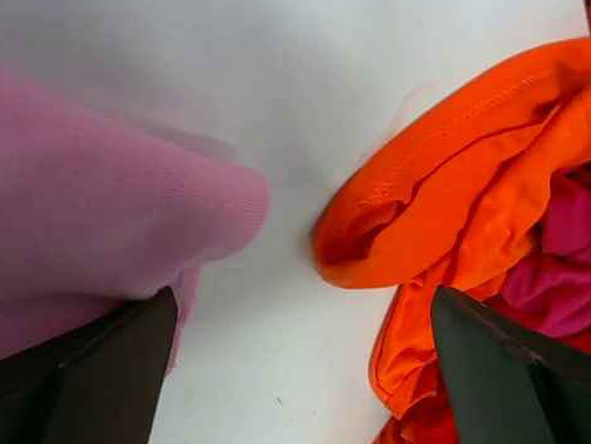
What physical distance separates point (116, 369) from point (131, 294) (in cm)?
2.5

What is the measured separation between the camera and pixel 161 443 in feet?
0.64

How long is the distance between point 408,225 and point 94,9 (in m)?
0.15

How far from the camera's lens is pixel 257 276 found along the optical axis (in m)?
0.18

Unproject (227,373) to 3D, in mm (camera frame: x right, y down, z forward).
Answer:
(-28, 62, 201)

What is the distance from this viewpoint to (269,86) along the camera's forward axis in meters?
0.14

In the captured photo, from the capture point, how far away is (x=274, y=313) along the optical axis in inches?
7.87

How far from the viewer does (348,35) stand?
147mm

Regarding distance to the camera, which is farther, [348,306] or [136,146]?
[348,306]

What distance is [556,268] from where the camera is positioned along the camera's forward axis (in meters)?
0.27

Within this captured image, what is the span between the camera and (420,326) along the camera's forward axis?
285 millimetres

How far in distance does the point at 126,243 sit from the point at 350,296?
14.0 centimetres

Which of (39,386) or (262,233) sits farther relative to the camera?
(262,233)

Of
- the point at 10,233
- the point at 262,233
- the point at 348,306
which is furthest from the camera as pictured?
the point at 348,306

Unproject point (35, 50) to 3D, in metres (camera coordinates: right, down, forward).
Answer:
(-0.050, -0.033, 0.095)

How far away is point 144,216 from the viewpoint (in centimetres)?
11.3

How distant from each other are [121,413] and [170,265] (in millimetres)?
38

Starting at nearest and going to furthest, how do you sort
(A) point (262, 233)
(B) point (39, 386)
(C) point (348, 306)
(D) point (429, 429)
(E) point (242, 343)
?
(B) point (39, 386)
(A) point (262, 233)
(E) point (242, 343)
(C) point (348, 306)
(D) point (429, 429)

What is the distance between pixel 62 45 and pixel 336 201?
110mm

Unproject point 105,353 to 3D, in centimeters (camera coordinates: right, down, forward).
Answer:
(-3.9, 2.7, 9.9)

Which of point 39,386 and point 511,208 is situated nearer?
point 39,386

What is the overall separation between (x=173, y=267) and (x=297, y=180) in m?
0.06

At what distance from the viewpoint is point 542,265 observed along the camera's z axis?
282 millimetres
